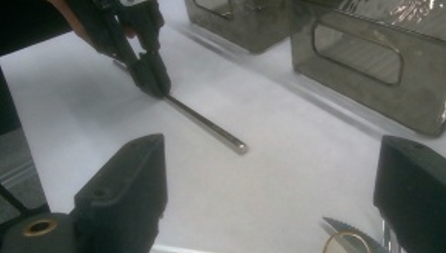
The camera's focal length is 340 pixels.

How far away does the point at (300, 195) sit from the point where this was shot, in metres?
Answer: 0.221 m
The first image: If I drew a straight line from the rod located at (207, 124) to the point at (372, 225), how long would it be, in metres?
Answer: 0.155 m
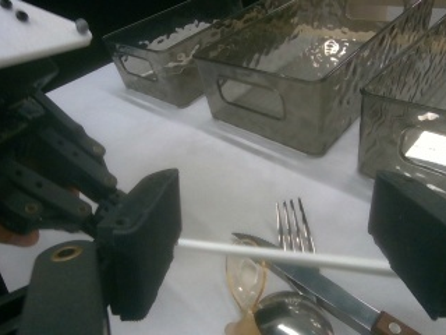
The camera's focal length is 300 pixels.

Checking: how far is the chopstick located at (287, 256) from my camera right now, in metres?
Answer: 0.199 m
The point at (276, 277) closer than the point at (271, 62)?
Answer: yes
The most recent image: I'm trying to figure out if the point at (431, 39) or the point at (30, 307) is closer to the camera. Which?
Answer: the point at (30, 307)
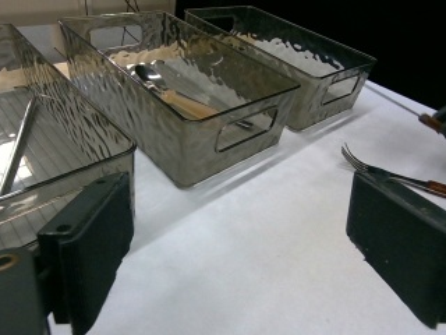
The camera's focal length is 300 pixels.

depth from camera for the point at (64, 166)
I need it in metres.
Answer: 0.278 m
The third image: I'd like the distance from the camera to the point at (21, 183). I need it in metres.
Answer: 0.256 m
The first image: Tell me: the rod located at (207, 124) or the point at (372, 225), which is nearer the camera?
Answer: the point at (372, 225)
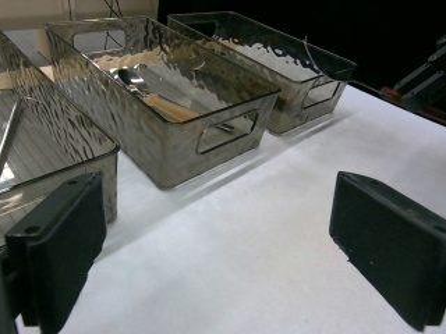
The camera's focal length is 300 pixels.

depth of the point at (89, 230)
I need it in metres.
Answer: 0.078 m
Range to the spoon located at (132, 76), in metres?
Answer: 0.410 m
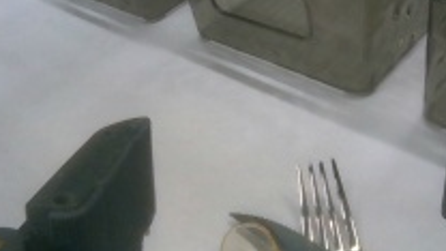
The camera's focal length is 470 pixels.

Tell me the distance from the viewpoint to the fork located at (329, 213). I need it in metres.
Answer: 0.218 m
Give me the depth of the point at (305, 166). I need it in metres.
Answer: 0.244 m
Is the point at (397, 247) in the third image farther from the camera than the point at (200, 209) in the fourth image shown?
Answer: no
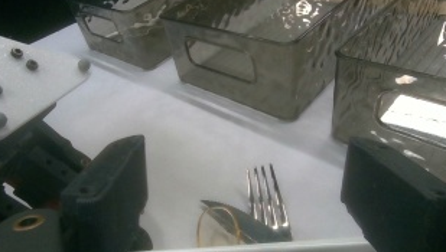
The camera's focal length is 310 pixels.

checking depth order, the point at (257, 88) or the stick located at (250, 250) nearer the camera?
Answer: the stick located at (250, 250)
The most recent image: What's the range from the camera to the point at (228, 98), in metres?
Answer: 0.315 m
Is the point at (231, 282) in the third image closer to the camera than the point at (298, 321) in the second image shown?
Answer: no
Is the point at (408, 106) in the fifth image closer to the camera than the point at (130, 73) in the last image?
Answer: yes
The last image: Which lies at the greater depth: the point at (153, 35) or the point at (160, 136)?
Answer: the point at (153, 35)
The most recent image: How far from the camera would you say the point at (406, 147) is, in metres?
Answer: 0.209 m
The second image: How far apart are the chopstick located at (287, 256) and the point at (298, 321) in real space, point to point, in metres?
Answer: 0.043 m
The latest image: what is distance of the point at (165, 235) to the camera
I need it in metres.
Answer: 0.211 m
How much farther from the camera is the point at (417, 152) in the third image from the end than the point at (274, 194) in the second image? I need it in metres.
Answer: 0.193 m
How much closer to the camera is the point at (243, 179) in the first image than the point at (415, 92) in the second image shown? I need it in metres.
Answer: 0.038 m
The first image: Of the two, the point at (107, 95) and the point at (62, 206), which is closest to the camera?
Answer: the point at (62, 206)
